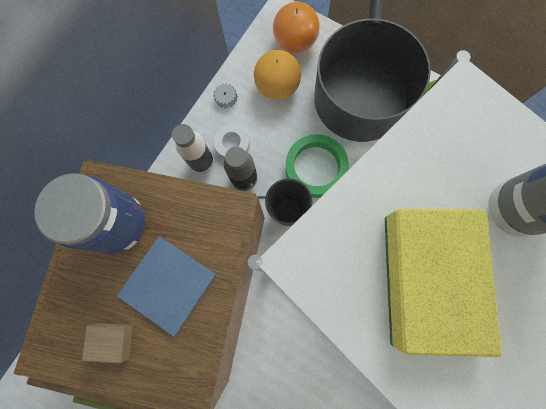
(1) Say whether the bottle at (x=240, y=168) is located less than 720 millimetres from the camera that shot this.
Solution: Yes.
(2) Which sits further from the lens, the spot at (x=290, y=149) or the jar at (x=89, y=215)?
Solution: spot at (x=290, y=149)
(3) What's the camera's distance to the spot at (x=339, y=172)? [mm]
Solution: 590
(4) I want to know how far the spot at (x=205, y=238) is from the camera. [mm]
Solution: 437
(5) In terms of distance to the camera, which is greater: the spot at (x=427, y=305) or the spot at (x=82, y=20)?
Solution: spot at (x=82, y=20)
